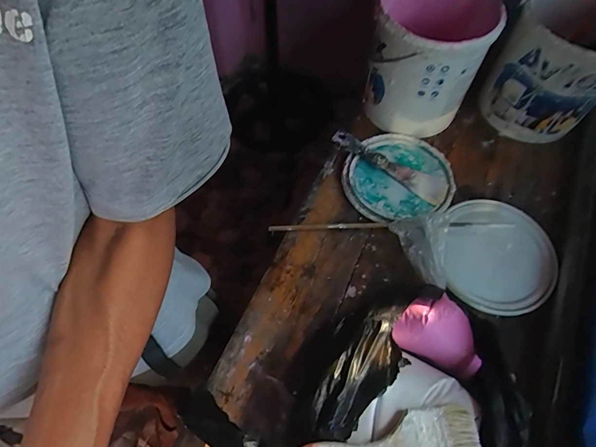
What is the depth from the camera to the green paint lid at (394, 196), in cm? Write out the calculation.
Opposite edges: (341, 182), (454, 182)
Real span across the view: about 18.7 cm
Apparent span = 454 - 341 = 113 px
Focal length: about 380 px
Depth = focal length * real span / apparent span = 380 * 18.7 / 113 = 62.9 cm
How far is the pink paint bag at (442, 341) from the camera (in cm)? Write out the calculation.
Opposite edges: (396, 320), (481, 365)
Real span across the view: about 11.7 cm
Apparent span = sqrt((481 - 396)^2 + (365 - 320)^2) = 96 px
Depth = focal length * real span / apparent span = 380 * 11.7 / 96 = 46.3 cm
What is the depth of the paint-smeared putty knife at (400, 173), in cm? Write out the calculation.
Opposite edges: (331, 139), (445, 196)
Real span across the view: about 21.0 cm
Apparent span = sqrt((445 - 331)^2 + (196 - 139)^2) = 127 px
Depth = focal length * real span / apparent span = 380 * 21.0 / 127 = 62.8 cm
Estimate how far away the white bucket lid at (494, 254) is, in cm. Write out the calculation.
Opposite edges: (501, 201), (501, 315)
Real span across the view: about 17.0 cm
Apparent span = 315 - 201 = 114 px
Depth = focal length * real span / apparent span = 380 * 17.0 / 114 = 56.7 cm
